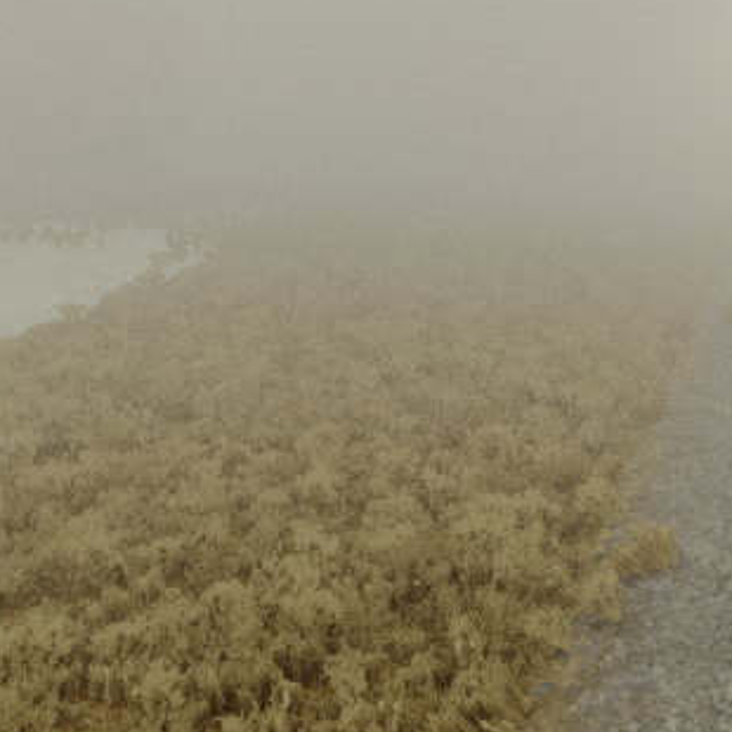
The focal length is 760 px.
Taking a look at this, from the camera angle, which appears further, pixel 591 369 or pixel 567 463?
pixel 591 369

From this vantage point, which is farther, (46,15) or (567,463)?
(46,15)

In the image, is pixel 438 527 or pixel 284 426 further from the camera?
pixel 284 426

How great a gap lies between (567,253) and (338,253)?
10.4 metres

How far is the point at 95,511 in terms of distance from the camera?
973 cm

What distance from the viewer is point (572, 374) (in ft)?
45.1

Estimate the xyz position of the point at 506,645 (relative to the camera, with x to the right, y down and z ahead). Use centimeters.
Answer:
(119, 225, 661)

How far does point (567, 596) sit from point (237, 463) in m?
4.73

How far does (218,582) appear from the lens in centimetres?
762

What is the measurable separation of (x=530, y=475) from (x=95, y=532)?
213 inches

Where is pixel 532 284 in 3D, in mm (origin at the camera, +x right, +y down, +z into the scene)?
(5615, -2819, 24758)

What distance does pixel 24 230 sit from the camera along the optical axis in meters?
33.6

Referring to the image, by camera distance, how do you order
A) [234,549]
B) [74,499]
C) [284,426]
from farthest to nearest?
[284,426] > [74,499] > [234,549]

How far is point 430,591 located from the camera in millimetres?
7895

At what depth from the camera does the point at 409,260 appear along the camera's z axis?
27.1 meters

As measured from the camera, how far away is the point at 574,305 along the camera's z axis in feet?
64.7

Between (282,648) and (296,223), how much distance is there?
31378mm

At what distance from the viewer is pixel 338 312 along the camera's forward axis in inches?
737

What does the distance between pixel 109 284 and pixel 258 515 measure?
17284mm

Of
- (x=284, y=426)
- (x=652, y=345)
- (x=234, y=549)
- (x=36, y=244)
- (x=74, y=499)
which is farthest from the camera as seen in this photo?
(x=36, y=244)

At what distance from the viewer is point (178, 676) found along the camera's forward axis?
21.9 feet
